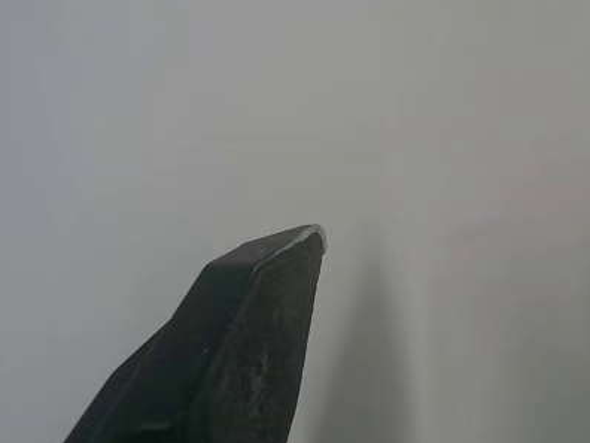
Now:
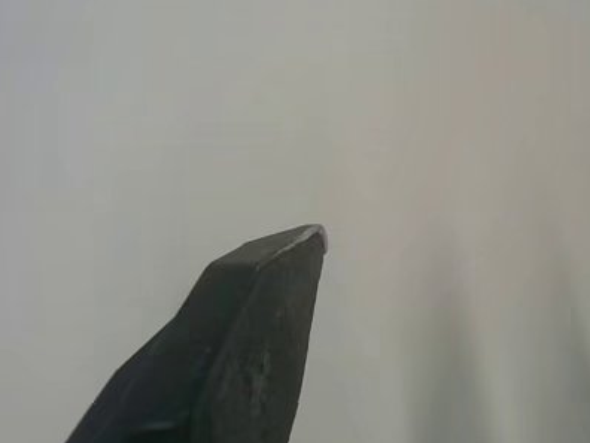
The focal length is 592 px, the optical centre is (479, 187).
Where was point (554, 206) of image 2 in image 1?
[572, 12]
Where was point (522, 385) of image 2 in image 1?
[521, 163]
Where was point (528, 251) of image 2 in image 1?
[539, 48]
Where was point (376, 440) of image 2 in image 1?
[355, 203]
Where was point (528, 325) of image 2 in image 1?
[533, 111]
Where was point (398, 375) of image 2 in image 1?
[387, 147]
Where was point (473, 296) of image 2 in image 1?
[476, 83]
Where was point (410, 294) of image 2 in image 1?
[409, 79]
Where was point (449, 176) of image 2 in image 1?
out of view
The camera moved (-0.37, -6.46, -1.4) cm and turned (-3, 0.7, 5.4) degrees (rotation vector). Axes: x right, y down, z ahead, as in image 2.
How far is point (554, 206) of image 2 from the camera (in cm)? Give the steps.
Same point in image 1: (572, 12)
Lens distortion: small
With the camera's turn undone = (572, 12) rotated by (3, -0.7, -5.4) degrees = (548, -30)
Parallax in y = -30 − 206 = -236 px
Pixels from centre = -30 − 187 = -217 px
Depth = (focal length × move down − pixels from centre × move ahead) ÷ parallax = (592 × (-6.46) − (-217) × (-1.4)) ÷ (-236) = (-3824.32 − 303.8) ÷ (-236) = -4128.12 ÷ (-236) = 17.5 cm
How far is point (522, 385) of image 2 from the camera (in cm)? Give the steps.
Same point in image 1: (521, 163)
Lens distortion: small
With the camera's turn undone = (521, 163) rotated by (3, -0.7, -5.4) degrees = (510, 128)
Parallax in y = 128 − 385 = -257 px
Pixels from centre = 128 − 187 = -59 px
Depth = (focal length × move down − pixels from centre × move ahead) ÷ parallax = (592 × (-6.46) − (-59) × (-1.4)) ÷ (-257) = (-3824.32 − 82.6) ÷ (-257) = -3906.92 ÷ (-257) = 15.2 cm
